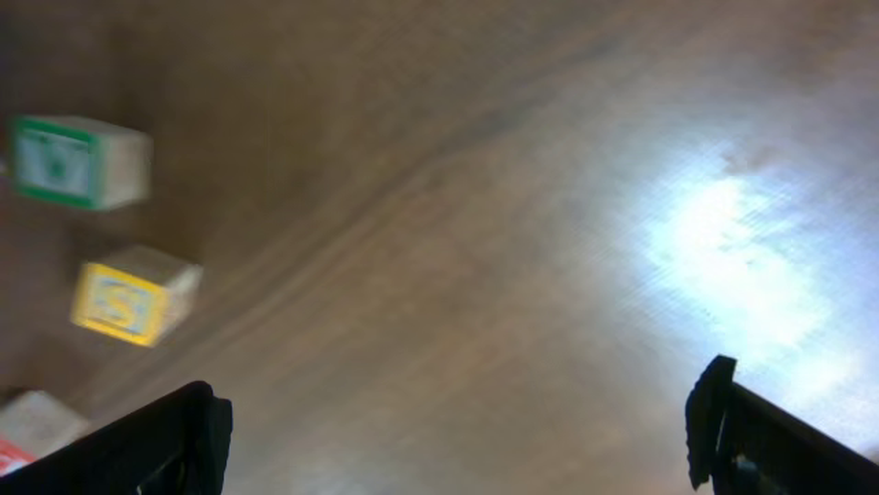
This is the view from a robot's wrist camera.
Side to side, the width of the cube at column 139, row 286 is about 4.9cm.
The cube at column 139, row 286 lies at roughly 18.3cm from the camera.
